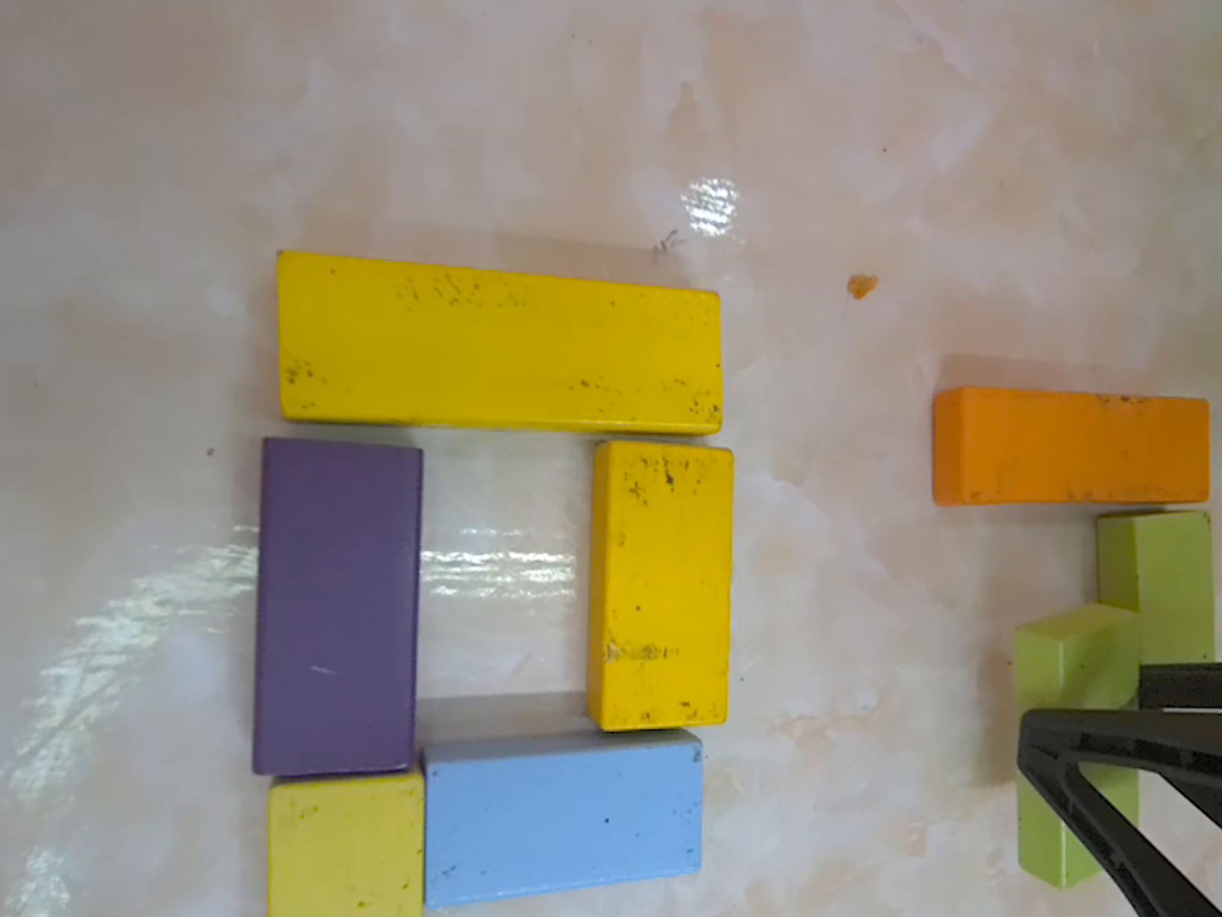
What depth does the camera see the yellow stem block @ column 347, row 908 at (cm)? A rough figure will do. Roughly 18 centimetres
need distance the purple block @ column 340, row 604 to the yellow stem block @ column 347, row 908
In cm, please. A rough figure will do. Roughly 6 centimetres
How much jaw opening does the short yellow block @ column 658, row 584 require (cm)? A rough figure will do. Roughly 3 centimetres
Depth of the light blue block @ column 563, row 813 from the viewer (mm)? Roughly 193 millimetres
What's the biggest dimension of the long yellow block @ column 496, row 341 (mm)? Roughly 89 millimetres
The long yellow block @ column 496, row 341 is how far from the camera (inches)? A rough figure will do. Roughly 7 inches
